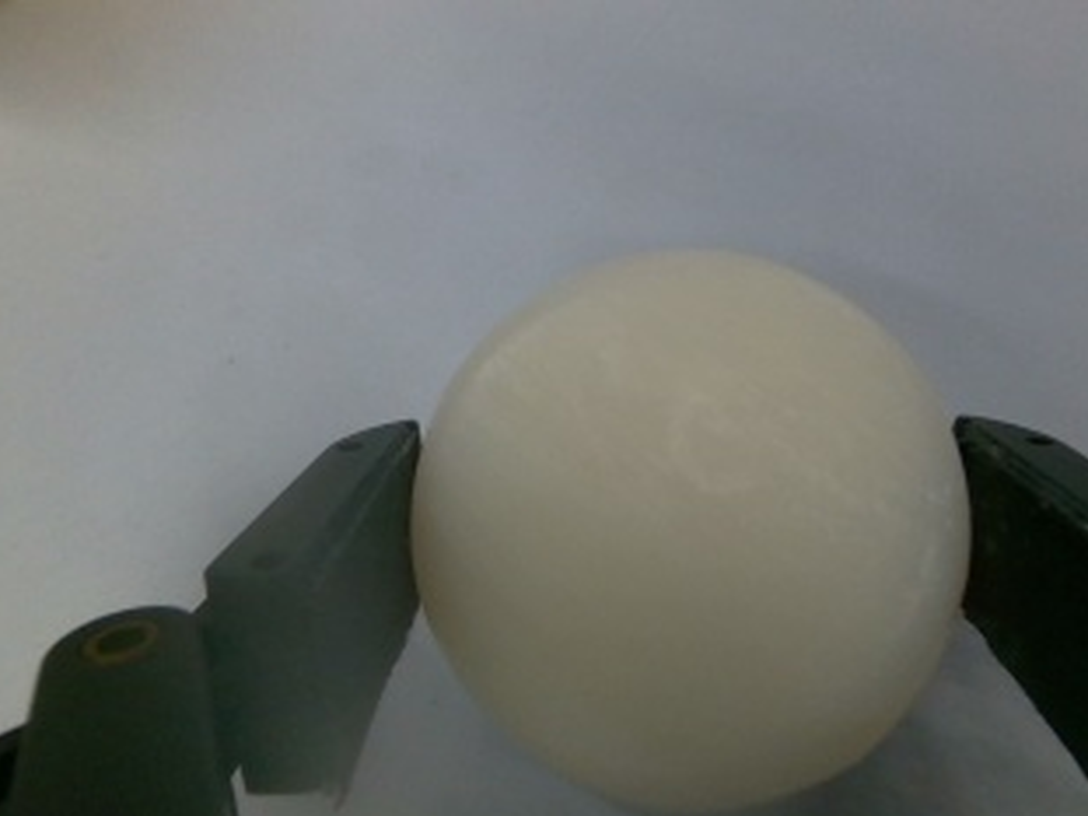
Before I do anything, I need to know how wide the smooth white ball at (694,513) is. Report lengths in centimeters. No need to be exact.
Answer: I'd estimate 6 cm.
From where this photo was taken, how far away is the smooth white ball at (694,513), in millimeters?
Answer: The smooth white ball at (694,513) sits about 73 mm away.
